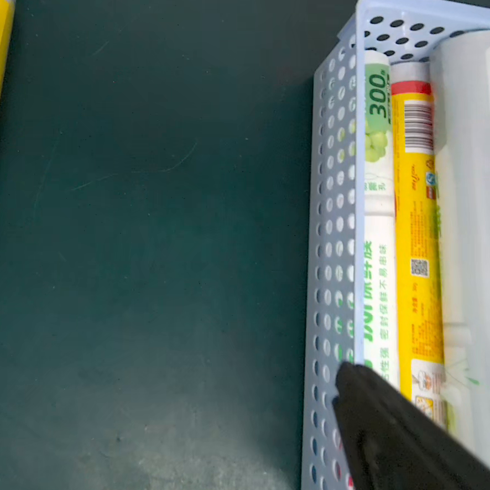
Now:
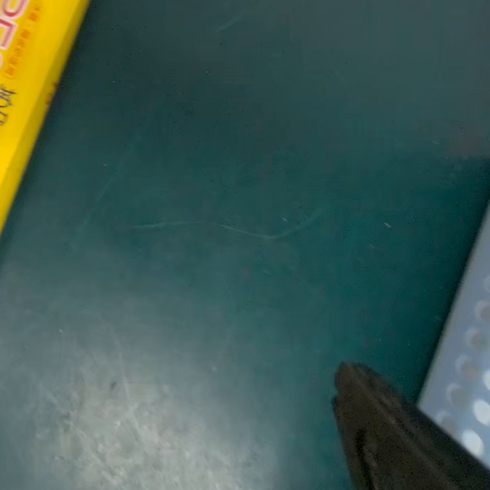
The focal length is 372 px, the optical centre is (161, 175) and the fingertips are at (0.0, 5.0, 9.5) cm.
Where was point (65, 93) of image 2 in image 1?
[5, 119]
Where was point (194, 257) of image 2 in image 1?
[118, 197]
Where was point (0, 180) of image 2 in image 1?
out of view
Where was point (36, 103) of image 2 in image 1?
out of view
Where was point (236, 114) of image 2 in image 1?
[122, 99]
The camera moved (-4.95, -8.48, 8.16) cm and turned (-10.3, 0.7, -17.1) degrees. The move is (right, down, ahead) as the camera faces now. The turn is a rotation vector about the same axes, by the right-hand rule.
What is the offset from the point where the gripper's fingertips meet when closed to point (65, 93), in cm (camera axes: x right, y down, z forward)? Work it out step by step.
In image 1: (5, 119)
Lens distortion: small
With the camera's turn undone = (5, 119) rotated by (10.3, -0.7, 17.1) degrees = (26, 1)
Shift in y = 1 - 93 = -92 px
Pixels from centre = 1 - 175 = -174 px
Depth = (focal length * move down - pixels from centre * move ahead) / shift = (372 * (-8.48) - (-174) * 8.16) / (-92) = (-3154.56 - (-1419.84)) / (-92) = -1734.72 / (-92) = 18.9 cm
Right of the camera ≈ -4.9 cm
Down from the camera ≈ -3.9 cm
Offset = (right, down, depth) - fingertips = (-4.9, -3.9, 18.9) - (0.0, 5.0, 9.5) = (-4.9, -8.9, 9.4) cm
Between the fingers? no
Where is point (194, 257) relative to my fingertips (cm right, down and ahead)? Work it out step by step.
In image 1: (118, 197)
Lens distortion: small
With the camera's turn undone = (118, 197) rotated by (10.3, -0.7, 17.1) degrees = (118, 116)
Shift in y = 116 - 257 = -141 px
Pixels from centre = 116 - 175 = -59 px
Depth = (focal length * move down - pixels from centre * move ahead) / shift = (372 * (-8.48) - (-59) * 8.16) / (-141) = (-3154.56 - (-481.44)) / (-141) = -2673.12 / (-141) = 19.0 cm
Right of the camera ≈ 1.7 cm
Down from the camera ≈ 3.9 cm
Offset = (right, down, depth) - fingertips = (1.7, 3.9, 19.0) - (0.0, 5.0, 9.5) = (1.7, -1.1, 9.5) cm
Between the fingers? no
